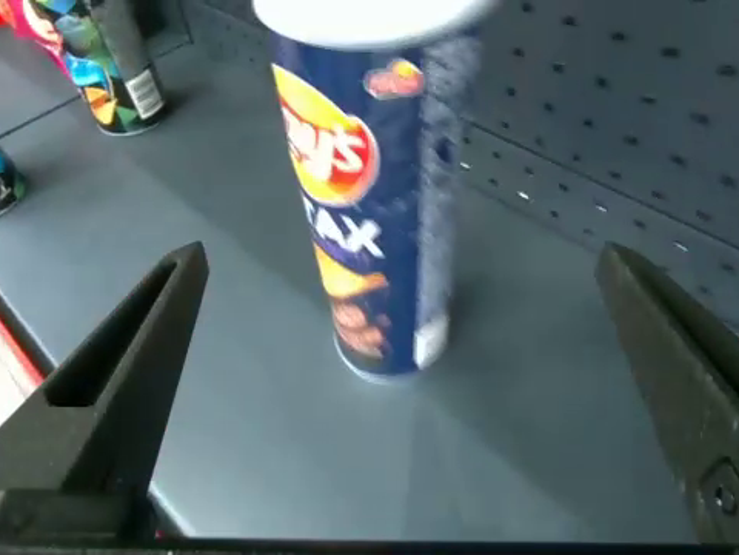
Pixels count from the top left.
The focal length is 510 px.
Taking 20cm as the threshold, is the spot at pixel (379, 396) beyond it from the camera? Format: JSON
Answer:
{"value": true}
More than 70cm between the camera and the spot at pixel (77, 315)? Format: JSON
Answer:
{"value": false}
The spot at pixel (484, 173) — depth? (Unit: centimetres) Format: JSON
Answer:
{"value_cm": 37.1}
Please tell me the depth of the spot at pixel (280, 196) as seen from the camera. (Unit: centimetres) Format: JSON
Answer:
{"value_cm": 39.1}
Would you say the spot at pixel (399, 43) or the spot at pixel (581, 85) is farther from the camera? Format: JSON
Answer:
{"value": "spot at pixel (581, 85)"}
what depth is the spot at pixel (173, 190) at
(Unit: centimetres) Format: JSON
Answer:
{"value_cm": 40.0}
